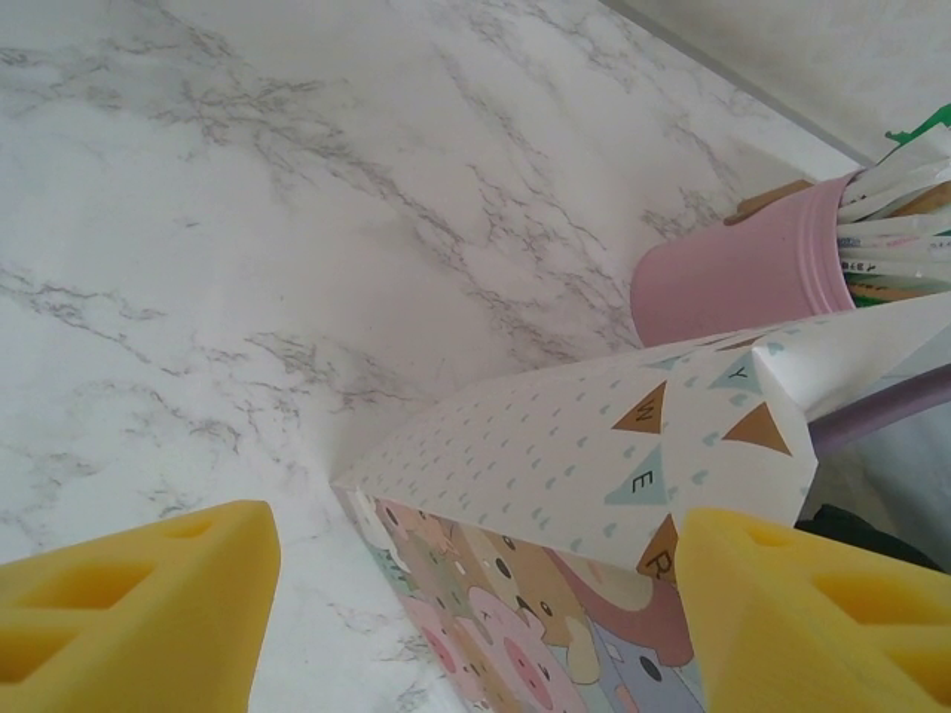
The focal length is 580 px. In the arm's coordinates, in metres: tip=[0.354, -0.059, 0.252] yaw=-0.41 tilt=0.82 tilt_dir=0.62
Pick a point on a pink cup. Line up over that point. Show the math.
Pink cup: pixel (761, 271)
Going straight down, the gripper lands at: (258, 475)
Error right in the picture ≈ 0.261 m
Error up in the picture ≈ 0.123 m
Picture right, in the arm's axes = (cos(yaw), sin(yaw)) = (cos(-0.41), sin(-0.41)) = (0.917, -0.399)
Picture up, in the arm's axes = (-sin(yaw), cos(yaw)) = (0.399, 0.917)
Move = error right * picture right + error up * picture up = 0.261 * (0.917, -0.399) + 0.123 * (0.399, 0.917) = (0.288, 0.009) m
Target = tip + move = (0.354, -0.059) + (0.288, 0.009) = (0.642, -0.050) m
Distance to move = sqrt(0.288^2 + 0.009^2) = 0.288 m
Already lined up (within 0.02 m)? 0.288 >= 0.02, so no
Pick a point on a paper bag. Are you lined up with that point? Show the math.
Paper bag: pixel (520, 511)
Going straight down, the gripper lands at: (258, 475)
Error right in the picture ≈ 0.042 m
Error up in the picture ≈ -0.002 m
Picture right, in the arm's axes = (cos(yaw), sin(yaw)) = (cos(-0.41), sin(-0.41)) = (0.917, -0.399)
Picture up, in the arm's axes = (-sin(yaw), cos(yaw)) = (0.399, 0.917)
Move = error right * picture right + error up * picture up = 0.042 * (0.917, -0.399) + (-0.002) * (0.399, 0.917) = (0.038, -0.019) m
Target = tip + move = (0.354, -0.059) + (0.038, -0.019) = (0.392, -0.078) m
Distance to move = sqrt(0.038^2 + (-0.019)^2) = 0.042 m
Lined up (within 0.02 m)? 0.042 >= 0.02, so no
